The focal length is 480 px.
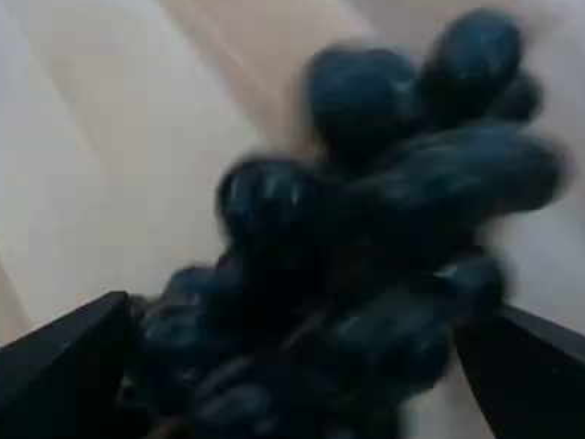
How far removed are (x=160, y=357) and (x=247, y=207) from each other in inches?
1.38

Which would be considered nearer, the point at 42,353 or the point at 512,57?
the point at 42,353

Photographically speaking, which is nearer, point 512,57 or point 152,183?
point 512,57

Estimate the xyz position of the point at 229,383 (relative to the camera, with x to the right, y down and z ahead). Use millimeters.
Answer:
(-12, 30, 88)

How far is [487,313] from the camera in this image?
9.6cm

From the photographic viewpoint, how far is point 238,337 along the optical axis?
94 millimetres

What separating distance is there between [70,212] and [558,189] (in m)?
0.134

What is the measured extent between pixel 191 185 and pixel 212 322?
2.15 inches

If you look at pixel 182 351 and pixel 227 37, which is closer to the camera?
pixel 182 351

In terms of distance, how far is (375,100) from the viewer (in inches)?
3.80

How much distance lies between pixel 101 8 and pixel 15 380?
0.442 ft

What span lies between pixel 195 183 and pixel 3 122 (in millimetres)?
71

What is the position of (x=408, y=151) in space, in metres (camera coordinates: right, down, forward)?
(0.021, -0.013, 0.093)

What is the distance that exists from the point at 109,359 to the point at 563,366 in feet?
0.255

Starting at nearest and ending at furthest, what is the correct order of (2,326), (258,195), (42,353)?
(42,353), (258,195), (2,326)

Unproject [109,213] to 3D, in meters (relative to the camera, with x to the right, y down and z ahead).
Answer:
(-0.054, -0.002, 0.139)

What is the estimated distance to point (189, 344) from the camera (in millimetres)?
93

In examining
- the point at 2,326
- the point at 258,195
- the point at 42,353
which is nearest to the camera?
the point at 42,353

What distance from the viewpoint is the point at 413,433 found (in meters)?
0.118

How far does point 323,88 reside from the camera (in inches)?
3.93

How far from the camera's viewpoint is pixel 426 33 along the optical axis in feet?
0.468

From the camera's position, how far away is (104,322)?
0.087 meters

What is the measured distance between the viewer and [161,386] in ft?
0.313
